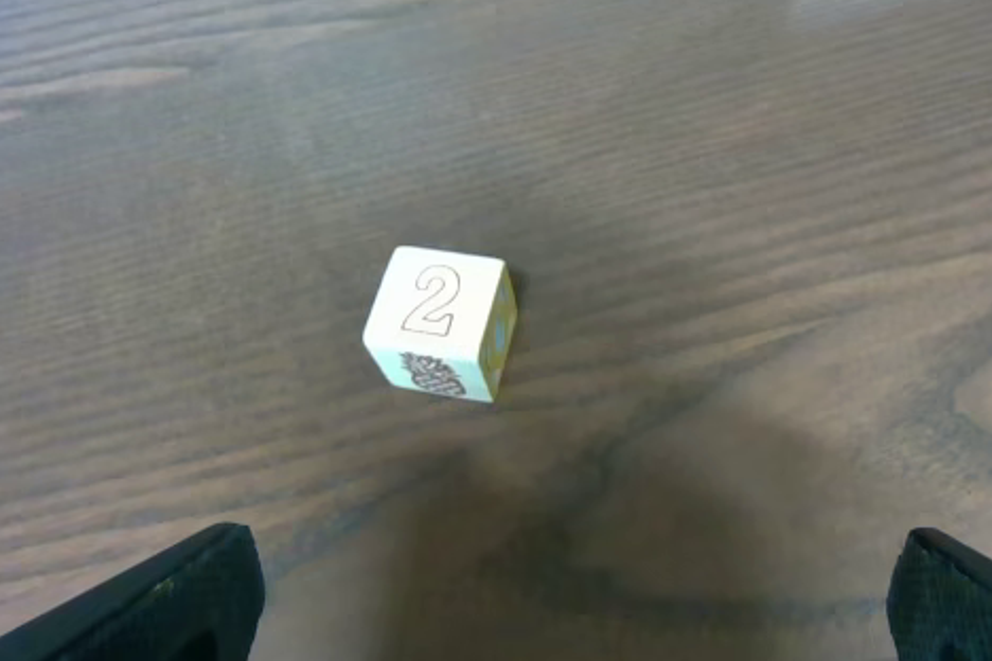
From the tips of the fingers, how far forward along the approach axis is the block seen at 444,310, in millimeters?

about 86 millimeters

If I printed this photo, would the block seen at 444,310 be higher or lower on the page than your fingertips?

higher

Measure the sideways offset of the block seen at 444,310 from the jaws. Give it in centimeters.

left 3.1 centimeters

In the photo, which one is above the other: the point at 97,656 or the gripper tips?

the gripper tips

